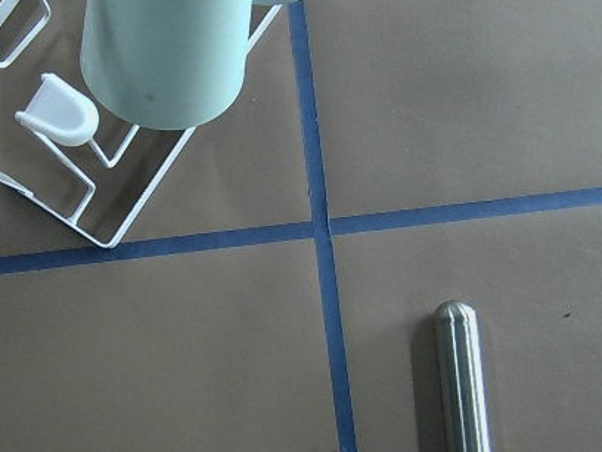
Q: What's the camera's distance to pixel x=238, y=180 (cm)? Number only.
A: 39.7
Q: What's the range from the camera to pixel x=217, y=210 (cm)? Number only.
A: 39.4
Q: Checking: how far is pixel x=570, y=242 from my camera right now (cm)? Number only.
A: 41.4
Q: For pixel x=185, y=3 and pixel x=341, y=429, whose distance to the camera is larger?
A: pixel x=341, y=429
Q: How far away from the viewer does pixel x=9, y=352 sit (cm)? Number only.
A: 37.3
